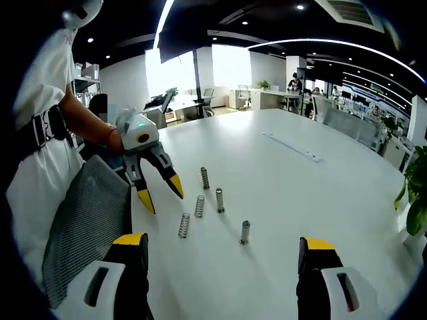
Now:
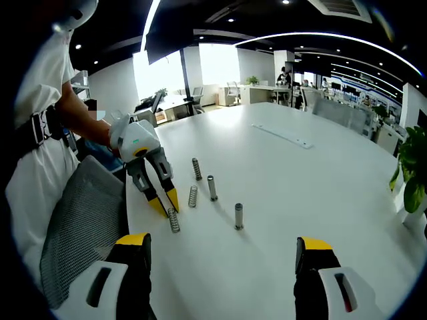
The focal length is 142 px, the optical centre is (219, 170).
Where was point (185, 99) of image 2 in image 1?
[195, 101]
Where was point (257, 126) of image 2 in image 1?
[267, 134]
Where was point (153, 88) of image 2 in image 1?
[164, 86]
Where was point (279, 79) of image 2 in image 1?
[290, 85]
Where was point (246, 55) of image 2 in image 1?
[258, 58]
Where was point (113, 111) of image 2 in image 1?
[122, 106]
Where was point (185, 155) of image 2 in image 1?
[193, 160]
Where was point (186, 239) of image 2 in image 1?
[190, 247]
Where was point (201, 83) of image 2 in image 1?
[213, 85]
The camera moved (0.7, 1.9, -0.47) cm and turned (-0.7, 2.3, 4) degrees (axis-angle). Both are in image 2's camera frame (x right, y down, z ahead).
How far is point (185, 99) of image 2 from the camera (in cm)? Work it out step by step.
In image 1: (195, 101)
Lens distortion: too large to triangulate
Estimated depth ≈ 103.3 cm
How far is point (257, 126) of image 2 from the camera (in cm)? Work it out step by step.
In image 1: (267, 134)
Lens distortion: small
Without the rotation = (267, 134) rotated by (0.7, -2.3, -4) degrees = (258, 130)
Disparity in y = 130 - 126 = 4 px, too small to triangulate
Estimated depth ≈ 62.8 cm
